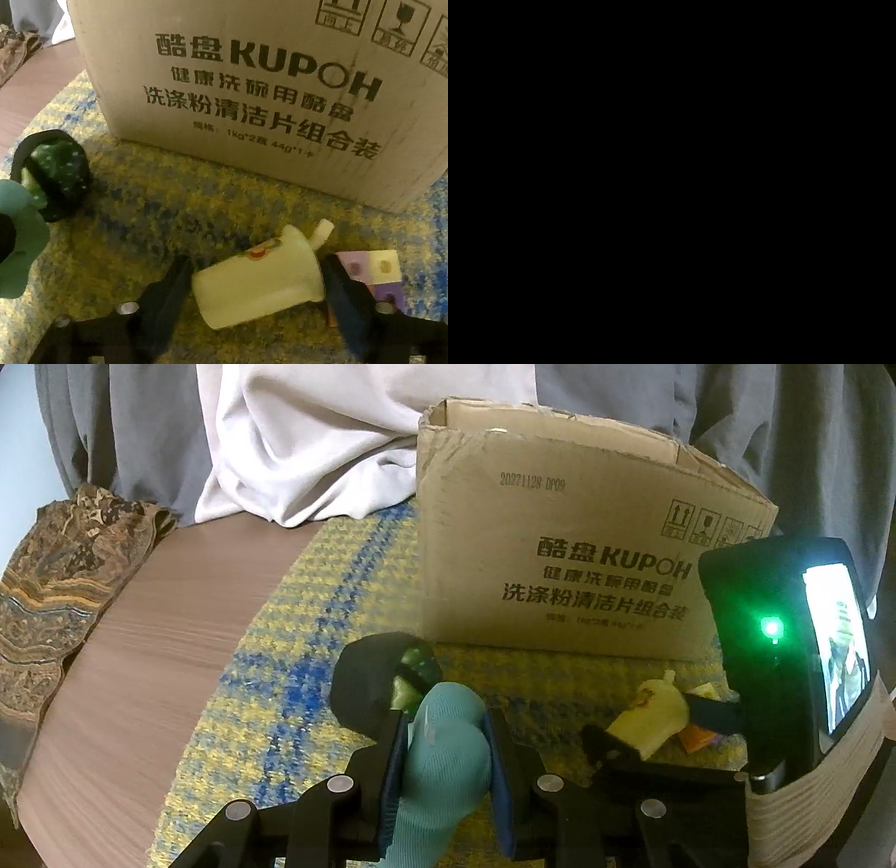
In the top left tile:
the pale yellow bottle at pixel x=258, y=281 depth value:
9.9 centimetres
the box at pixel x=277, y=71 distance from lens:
9.7 centimetres
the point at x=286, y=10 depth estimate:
7.3 centimetres
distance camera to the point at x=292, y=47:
8.5 centimetres
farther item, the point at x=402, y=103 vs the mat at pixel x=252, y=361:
The mat at pixel x=252, y=361
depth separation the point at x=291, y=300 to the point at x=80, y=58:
22.5 centimetres
